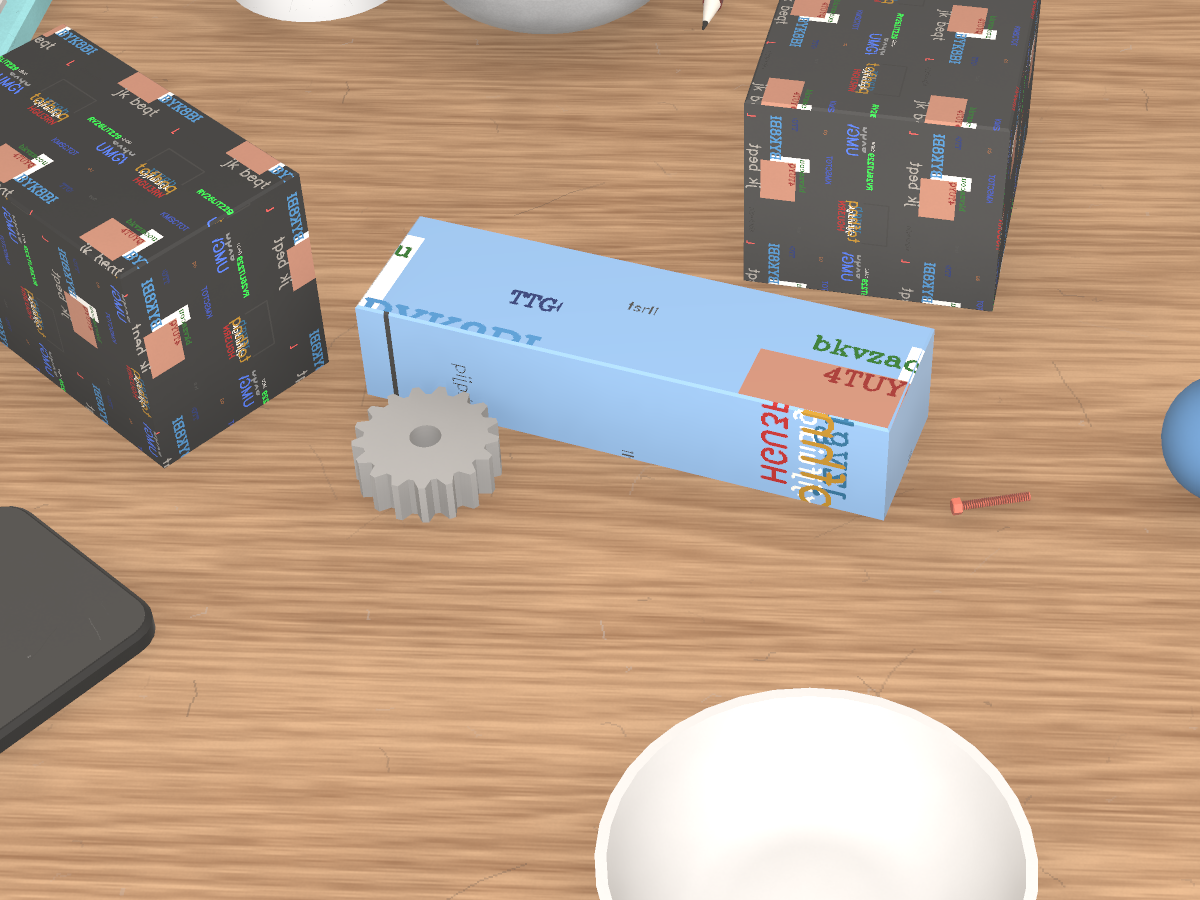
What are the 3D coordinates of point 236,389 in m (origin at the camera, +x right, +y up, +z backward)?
(-0.116, 0.019, -0.757)

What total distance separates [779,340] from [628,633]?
10.4 cm

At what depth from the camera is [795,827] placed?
2.085 ft

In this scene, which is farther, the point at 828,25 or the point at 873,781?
the point at 828,25

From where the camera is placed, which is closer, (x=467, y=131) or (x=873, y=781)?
(x=873, y=781)

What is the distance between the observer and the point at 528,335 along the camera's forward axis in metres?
0.732

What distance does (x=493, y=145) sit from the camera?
2.846ft

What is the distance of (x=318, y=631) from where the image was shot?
2.292ft

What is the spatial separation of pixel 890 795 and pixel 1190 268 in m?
0.259

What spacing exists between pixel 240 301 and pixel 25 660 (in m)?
0.131

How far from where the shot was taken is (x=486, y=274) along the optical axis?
0.754m

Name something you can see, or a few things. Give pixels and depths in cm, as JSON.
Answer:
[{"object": "bolt", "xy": [986, 502], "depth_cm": 72.1}]

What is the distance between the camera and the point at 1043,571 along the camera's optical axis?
0.704m

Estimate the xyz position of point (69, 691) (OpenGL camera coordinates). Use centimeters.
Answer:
(-15.2, -6.9, -67.8)

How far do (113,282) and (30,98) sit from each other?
9.7cm

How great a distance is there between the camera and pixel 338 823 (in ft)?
2.124

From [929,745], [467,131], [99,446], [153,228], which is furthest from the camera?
[467,131]

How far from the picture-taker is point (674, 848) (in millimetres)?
624
